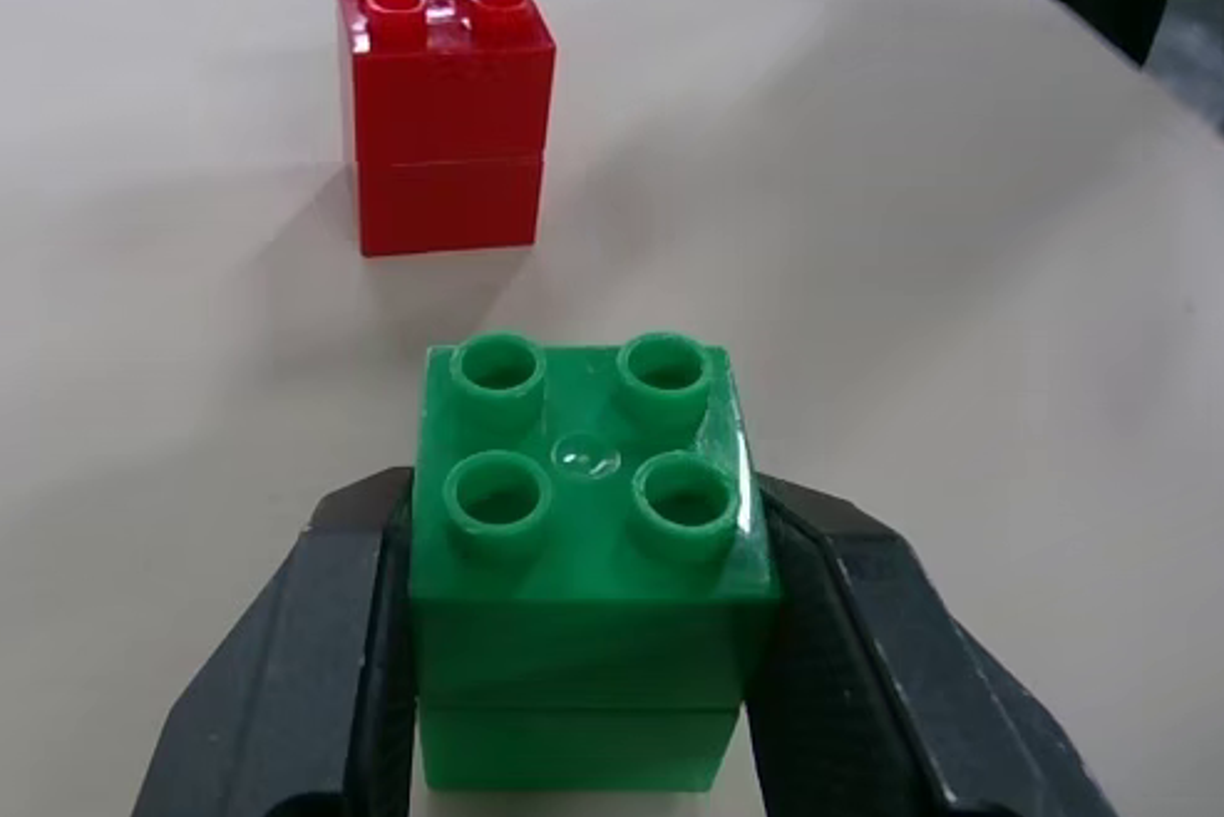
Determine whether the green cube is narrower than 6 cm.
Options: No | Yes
Yes
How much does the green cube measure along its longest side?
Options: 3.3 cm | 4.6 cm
4.6 cm
